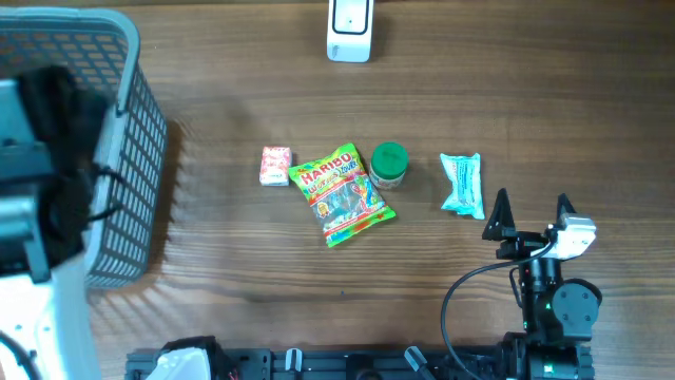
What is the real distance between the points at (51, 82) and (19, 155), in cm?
6.2
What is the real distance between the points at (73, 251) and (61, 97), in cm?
12.7
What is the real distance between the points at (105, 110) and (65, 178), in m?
0.159
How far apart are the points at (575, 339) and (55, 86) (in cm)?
60.4
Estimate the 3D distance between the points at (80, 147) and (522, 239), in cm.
55.8
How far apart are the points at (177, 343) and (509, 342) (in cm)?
49.1
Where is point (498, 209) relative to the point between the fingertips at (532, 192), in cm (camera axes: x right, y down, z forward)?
-5.5, 2.6, -0.8
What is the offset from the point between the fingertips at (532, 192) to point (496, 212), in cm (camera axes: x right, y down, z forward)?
-5.8, 3.0, -0.8
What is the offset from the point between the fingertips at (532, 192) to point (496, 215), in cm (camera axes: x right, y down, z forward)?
-5.8, 3.5, -0.8
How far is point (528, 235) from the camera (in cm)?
67.7
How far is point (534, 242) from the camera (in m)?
0.675
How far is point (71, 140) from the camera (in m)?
0.450
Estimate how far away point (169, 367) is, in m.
0.615
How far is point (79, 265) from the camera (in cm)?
37.0
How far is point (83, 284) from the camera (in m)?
0.378
